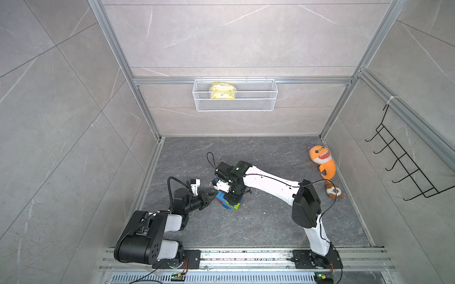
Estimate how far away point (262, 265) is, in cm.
74.2
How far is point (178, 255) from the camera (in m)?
0.669
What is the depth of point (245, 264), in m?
0.742
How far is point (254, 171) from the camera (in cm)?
59.9
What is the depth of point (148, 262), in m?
0.421
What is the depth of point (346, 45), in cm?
82.1
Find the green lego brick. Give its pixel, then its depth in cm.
(236, 206), 83.3 cm
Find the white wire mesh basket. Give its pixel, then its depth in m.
(208, 95), 0.907 m
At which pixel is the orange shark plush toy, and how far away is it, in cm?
(321, 155), 101.9 cm
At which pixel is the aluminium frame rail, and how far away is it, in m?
(134, 78), 0.930 m
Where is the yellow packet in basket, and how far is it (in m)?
(216, 86), 0.882 m
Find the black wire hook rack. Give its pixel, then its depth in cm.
(381, 130), 77.3 cm
